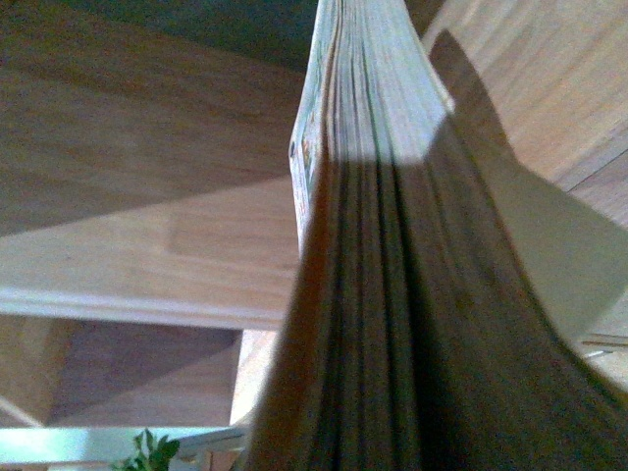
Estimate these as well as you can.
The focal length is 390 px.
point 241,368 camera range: 749mm.
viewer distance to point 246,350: 730mm.
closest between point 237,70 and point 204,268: Point 204,268.
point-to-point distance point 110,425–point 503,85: 830mm.
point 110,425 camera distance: 725mm.
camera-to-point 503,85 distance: 199mm.
